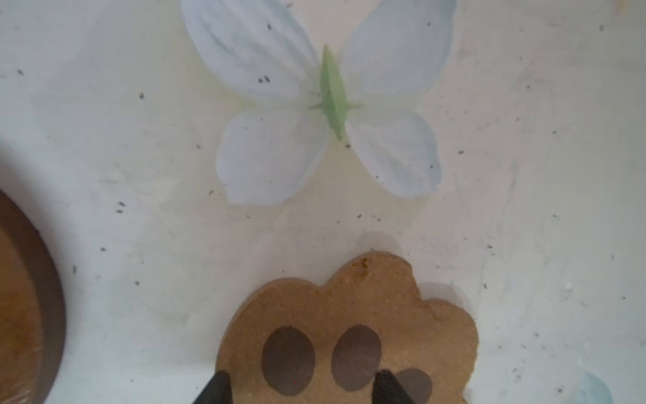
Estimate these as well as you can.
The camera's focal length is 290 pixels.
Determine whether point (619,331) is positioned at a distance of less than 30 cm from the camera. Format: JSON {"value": true}
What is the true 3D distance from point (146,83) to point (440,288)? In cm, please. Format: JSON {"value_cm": 13.3}
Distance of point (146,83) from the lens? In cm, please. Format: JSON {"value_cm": 9.3}
